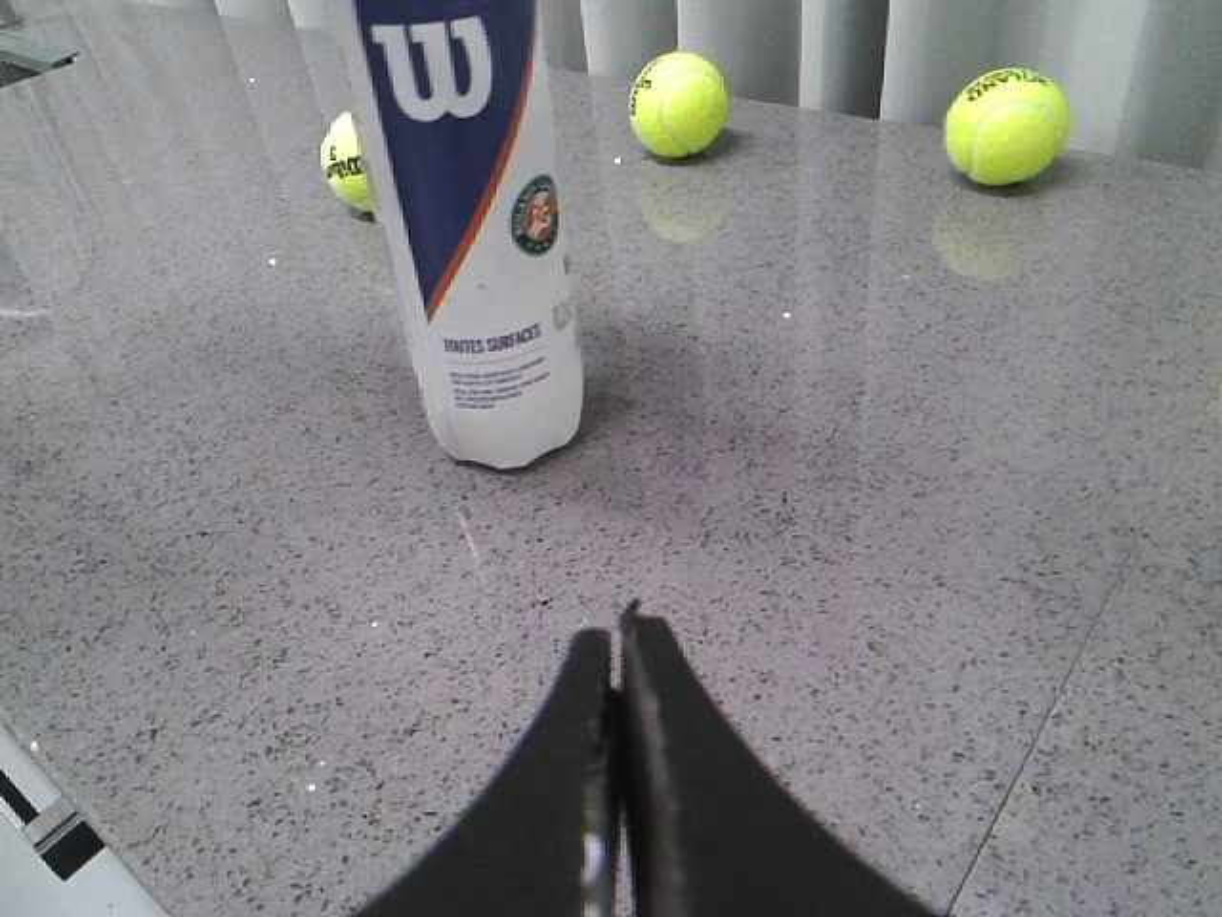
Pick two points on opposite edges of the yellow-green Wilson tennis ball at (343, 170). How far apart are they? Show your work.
Real span ≈ 5.1 cm
Edges: (332, 123), (352, 204)
Span in the image = √((352 − 332)² + (204 − 123)²) = 83 px
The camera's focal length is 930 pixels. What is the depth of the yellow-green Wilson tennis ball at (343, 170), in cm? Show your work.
Depth = focal length × real span ÷ span in the image = 930 × 5.1 ÷ 83 = 57.1 cm
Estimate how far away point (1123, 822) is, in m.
0.250
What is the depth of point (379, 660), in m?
0.325
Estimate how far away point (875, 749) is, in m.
0.275
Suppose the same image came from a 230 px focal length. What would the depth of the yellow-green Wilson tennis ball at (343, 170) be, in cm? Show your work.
Depth = focal length × real span ÷ span in the image = 230 × 5.1 ÷ 83 = 14.1 cm
